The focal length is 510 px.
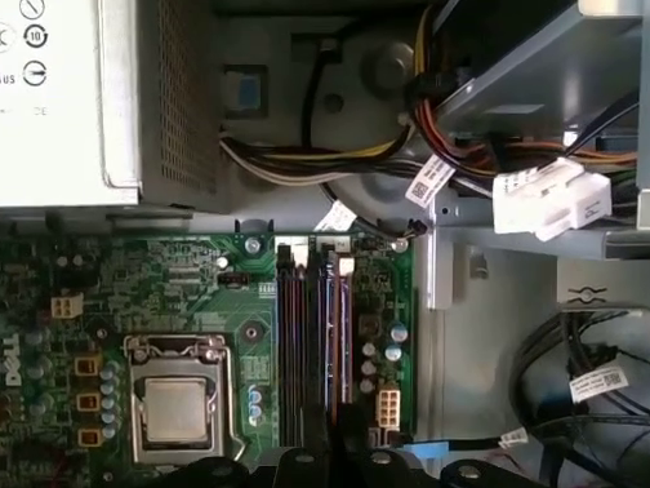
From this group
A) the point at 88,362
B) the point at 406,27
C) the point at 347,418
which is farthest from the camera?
the point at 406,27

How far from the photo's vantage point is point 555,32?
12.1 centimetres

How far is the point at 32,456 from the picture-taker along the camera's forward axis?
0.247m

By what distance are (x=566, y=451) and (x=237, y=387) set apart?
6.45 inches

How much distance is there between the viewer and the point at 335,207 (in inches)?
9.98

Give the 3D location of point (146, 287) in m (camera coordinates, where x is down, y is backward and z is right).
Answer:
(0.021, -0.248, -0.089)

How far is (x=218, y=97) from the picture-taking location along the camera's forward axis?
9.34 inches

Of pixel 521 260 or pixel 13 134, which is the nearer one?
pixel 13 134

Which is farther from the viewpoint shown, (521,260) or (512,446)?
(521,260)

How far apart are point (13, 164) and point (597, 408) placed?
279 mm

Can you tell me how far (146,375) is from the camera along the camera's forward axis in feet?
0.804

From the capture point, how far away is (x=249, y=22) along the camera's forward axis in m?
0.255

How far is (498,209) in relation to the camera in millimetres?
161

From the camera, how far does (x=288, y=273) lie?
245 millimetres

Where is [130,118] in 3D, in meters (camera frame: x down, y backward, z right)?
(-0.026, -0.106, -0.041)

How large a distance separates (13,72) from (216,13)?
16.0 cm

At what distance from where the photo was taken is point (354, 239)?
0.256 metres

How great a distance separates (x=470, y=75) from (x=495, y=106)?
0.023m

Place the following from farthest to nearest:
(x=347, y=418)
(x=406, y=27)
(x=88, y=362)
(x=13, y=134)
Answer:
1. (x=406, y=27)
2. (x=88, y=362)
3. (x=347, y=418)
4. (x=13, y=134)

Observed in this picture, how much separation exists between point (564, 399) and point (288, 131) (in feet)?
0.664

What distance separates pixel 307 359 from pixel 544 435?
124 mm

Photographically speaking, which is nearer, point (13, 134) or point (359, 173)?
point (13, 134)

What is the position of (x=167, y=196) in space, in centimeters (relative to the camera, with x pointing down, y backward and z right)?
(-1.2, -12.9, -4.1)
